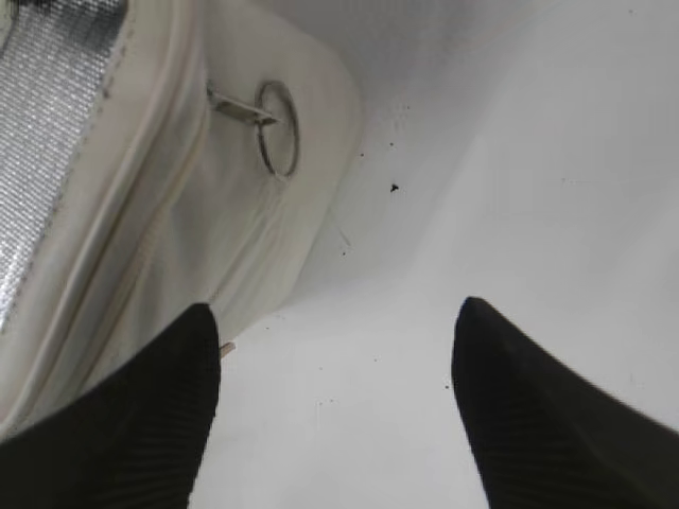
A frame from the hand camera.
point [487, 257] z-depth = 22.1 cm.
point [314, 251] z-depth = 24.4 cm.
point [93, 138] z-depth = 11.7 cm.
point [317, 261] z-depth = 24.3 cm.
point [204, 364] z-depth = 10.8 cm.
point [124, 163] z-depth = 11.6 cm.
